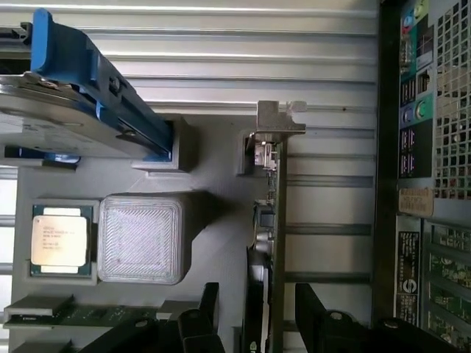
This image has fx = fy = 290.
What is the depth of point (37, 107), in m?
0.10
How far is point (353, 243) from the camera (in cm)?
23.5
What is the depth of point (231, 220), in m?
0.23
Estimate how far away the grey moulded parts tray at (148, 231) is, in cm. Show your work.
Actual size ≈ 2.8 cm
Edge pixels: (156, 193), (156, 283)
Size in the image = 283 - 193 = 90 px
Depth = focal length * actual size / size in the image = 290 * 2.8 / 90 = 9.0 cm
